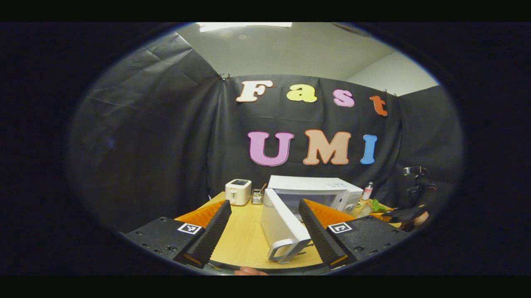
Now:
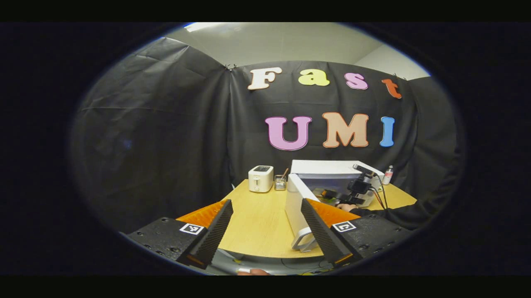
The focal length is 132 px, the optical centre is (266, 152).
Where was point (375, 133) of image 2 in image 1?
[356, 151]
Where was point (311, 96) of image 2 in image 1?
[297, 112]
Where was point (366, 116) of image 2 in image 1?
[348, 135]
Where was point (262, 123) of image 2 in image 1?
[245, 137]
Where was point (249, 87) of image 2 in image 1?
[237, 98]
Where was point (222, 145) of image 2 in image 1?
[202, 155]
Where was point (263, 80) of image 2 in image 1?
[252, 92]
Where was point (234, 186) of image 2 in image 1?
[210, 197]
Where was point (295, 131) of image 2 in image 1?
[277, 147]
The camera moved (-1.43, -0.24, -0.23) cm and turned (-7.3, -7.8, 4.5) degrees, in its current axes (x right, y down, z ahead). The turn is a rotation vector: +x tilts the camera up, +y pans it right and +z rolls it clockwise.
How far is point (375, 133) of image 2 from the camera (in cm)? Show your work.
Same point in image 1: (356, 151)
Lens distortion: too large to triangulate
Estimated depth ≈ 70.5 cm
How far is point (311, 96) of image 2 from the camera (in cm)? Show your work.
Same point in image 1: (297, 112)
Lens distortion: too large to triangulate
Estimated depth ≈ 76.7 cm
